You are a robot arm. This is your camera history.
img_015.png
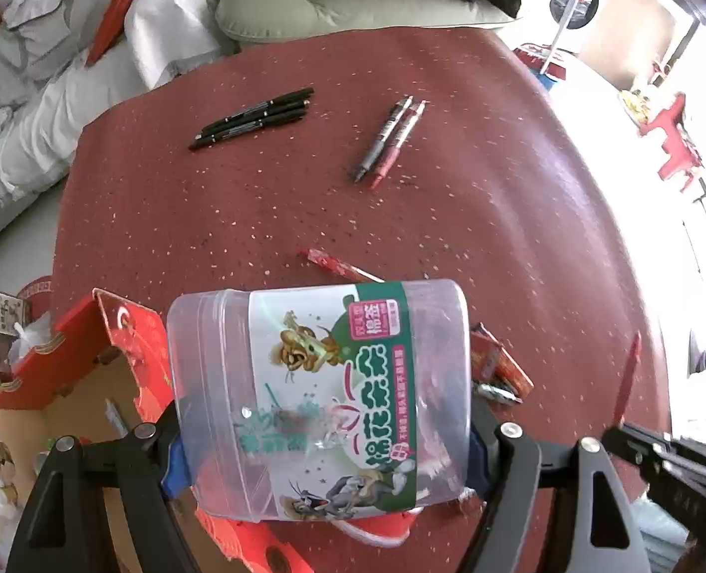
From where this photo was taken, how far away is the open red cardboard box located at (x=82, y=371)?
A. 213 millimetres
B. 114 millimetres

A

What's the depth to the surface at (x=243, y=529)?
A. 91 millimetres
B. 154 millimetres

B

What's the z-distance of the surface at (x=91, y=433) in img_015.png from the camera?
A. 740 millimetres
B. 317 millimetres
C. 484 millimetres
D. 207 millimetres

D

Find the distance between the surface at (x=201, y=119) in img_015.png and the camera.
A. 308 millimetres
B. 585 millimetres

A

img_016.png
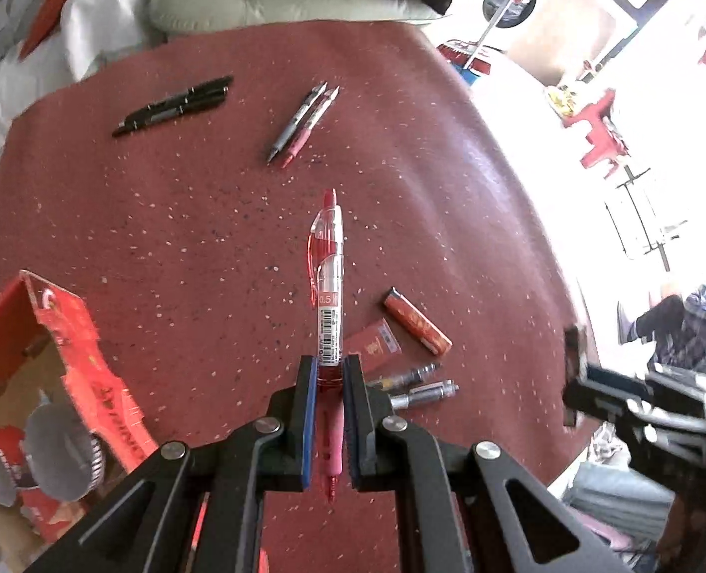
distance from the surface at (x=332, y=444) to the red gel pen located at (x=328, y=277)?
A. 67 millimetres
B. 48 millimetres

A

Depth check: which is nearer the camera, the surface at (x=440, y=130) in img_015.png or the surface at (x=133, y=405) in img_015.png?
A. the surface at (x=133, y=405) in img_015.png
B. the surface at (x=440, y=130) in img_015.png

A

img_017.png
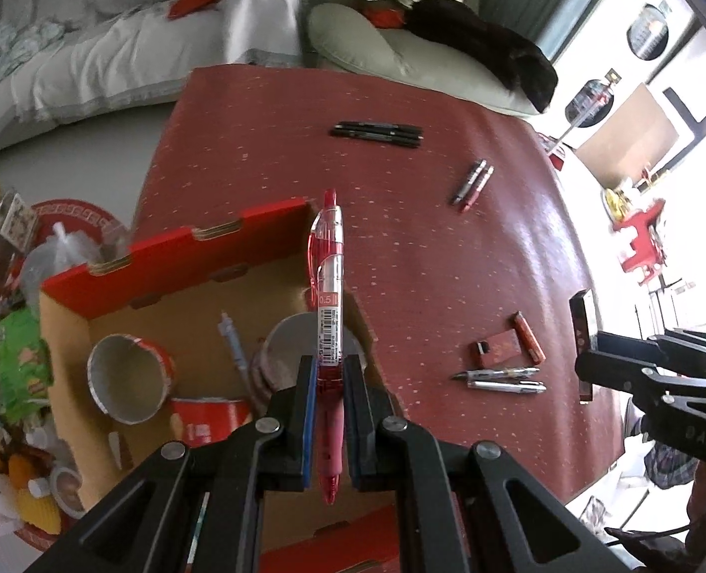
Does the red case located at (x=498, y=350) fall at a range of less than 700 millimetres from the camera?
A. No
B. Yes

B

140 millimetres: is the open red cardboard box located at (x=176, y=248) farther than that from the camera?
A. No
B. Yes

B

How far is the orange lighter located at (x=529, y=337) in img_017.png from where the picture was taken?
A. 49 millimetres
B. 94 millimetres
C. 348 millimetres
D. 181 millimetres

C

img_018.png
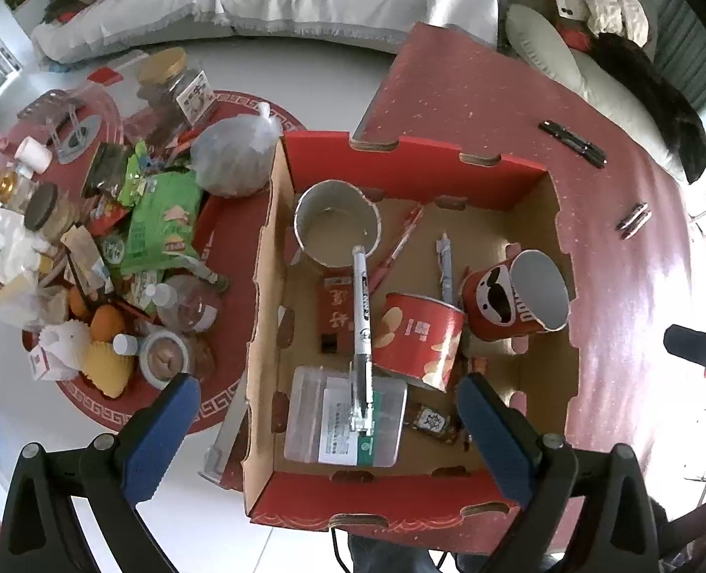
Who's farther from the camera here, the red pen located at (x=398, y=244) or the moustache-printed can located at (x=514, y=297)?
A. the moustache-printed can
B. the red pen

B

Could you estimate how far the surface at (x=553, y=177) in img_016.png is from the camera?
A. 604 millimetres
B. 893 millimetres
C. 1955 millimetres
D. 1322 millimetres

D

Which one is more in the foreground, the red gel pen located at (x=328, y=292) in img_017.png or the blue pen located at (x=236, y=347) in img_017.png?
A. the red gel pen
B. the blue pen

A

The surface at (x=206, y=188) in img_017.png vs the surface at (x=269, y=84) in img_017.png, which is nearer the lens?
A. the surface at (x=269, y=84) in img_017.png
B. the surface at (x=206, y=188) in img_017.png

B

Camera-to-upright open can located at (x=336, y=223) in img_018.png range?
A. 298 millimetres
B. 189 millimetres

A

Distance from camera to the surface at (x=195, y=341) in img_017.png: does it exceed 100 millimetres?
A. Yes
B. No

A

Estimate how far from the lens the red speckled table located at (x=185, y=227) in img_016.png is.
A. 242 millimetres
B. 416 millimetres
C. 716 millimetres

A

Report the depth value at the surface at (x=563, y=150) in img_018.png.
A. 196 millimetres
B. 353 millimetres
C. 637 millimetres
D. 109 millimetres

B

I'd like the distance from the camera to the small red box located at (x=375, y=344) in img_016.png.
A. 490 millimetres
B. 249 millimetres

B

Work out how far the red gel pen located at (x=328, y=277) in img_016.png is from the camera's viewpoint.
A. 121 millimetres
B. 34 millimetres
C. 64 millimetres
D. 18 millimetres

A

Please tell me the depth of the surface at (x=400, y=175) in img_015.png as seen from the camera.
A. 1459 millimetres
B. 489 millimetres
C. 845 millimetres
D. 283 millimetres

D

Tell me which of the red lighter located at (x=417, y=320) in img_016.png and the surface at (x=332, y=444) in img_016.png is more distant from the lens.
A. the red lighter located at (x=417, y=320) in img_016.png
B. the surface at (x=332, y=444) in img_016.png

A

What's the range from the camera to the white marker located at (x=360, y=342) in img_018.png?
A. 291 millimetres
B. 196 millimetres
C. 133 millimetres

B

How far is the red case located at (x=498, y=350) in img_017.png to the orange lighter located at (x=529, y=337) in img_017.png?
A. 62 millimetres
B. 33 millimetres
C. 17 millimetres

A

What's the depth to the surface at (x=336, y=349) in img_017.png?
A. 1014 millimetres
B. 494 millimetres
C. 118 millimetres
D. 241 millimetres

C

